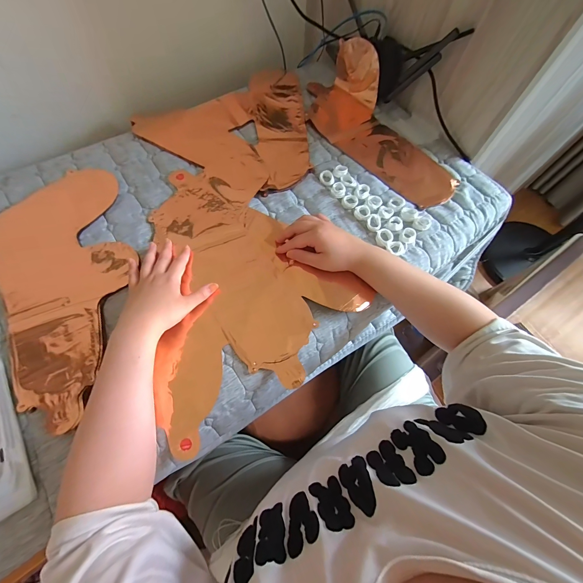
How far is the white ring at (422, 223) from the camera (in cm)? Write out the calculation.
Endpoints: (412, 223), (431, 223)
Physical size ≈ 3.6 cm
Size in the image = 431 - 412 = 19 px
Focal length ≈ 280 px
Distance = focal length × physical size / size in the image = 280 × 3.6 / 19 = 53.1 cm
